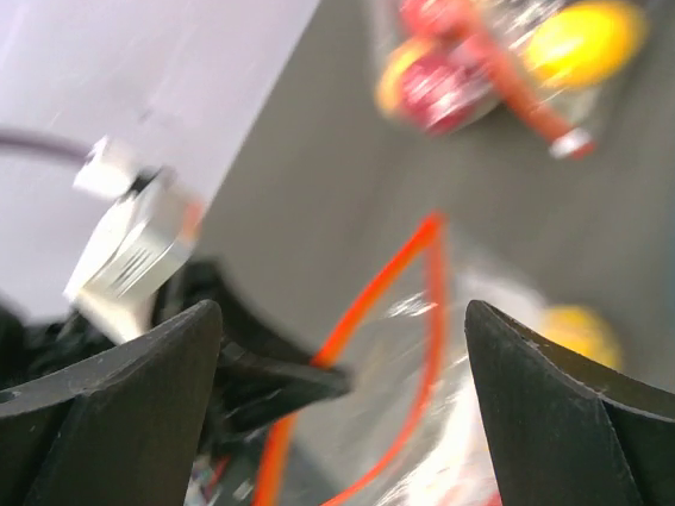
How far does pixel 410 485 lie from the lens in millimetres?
433

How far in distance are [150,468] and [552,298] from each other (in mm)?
376

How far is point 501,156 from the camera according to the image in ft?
1.484

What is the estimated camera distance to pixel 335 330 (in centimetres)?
52.7

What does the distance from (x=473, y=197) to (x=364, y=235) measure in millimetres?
130

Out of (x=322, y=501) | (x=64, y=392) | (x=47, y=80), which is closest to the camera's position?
(x=64, y=392)

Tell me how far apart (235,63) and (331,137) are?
0.236 meters

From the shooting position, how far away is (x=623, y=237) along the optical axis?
37.5cm

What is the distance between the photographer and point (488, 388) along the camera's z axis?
124 mm

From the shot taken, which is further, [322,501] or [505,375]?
[322,501]

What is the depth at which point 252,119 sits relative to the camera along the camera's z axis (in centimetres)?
70.9

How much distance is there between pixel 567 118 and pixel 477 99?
75 millimetres

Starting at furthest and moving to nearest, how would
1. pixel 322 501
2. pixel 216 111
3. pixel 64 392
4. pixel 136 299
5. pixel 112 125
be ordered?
pixel 216 111 → pixel 112 125 → pixel 322 501 → pixel 136 299 → pixel 64 392

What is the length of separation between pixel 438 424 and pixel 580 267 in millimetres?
191

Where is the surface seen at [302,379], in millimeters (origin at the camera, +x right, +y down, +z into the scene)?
(-20, 74, 274)

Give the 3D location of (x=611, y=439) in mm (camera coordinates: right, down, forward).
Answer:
(40, 27, 67)

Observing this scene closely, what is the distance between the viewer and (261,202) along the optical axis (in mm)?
646

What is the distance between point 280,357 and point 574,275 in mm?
270

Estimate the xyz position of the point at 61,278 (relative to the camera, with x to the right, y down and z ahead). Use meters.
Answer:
(-0.411, 0.037, 0.706)

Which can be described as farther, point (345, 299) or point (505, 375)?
point (345, 299)

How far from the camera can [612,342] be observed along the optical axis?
1.195 feet

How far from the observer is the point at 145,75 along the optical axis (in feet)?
2.106

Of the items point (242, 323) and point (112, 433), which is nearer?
point (112, 433)
